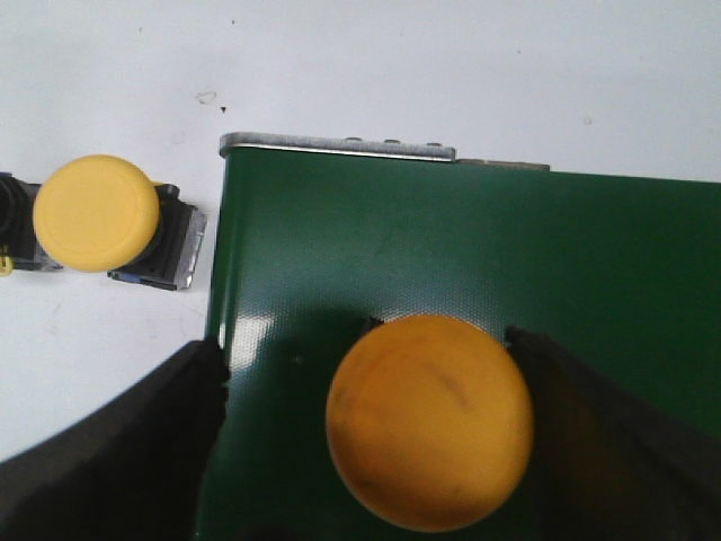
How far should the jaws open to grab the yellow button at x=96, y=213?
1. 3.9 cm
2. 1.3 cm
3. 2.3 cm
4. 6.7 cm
1.
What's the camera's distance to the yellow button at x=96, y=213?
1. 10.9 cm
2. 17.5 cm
2.
